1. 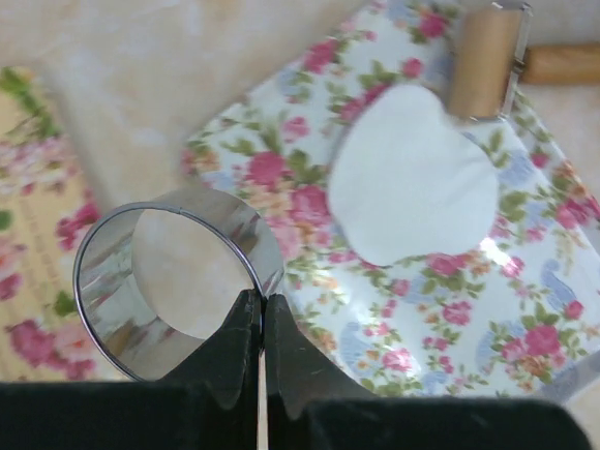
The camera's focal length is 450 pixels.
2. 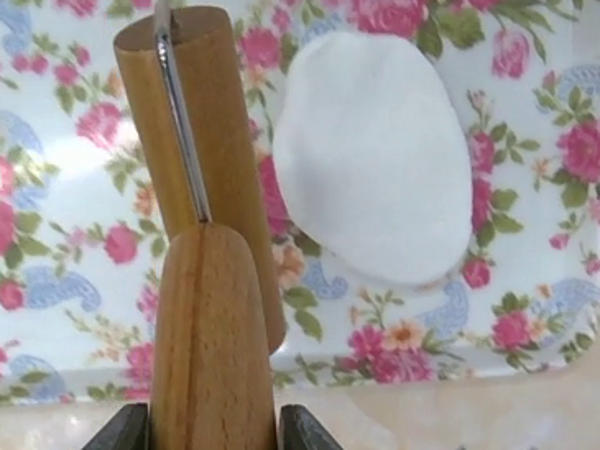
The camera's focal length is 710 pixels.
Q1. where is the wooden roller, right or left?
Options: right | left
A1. left

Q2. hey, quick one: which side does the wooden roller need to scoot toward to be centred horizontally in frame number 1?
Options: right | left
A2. left

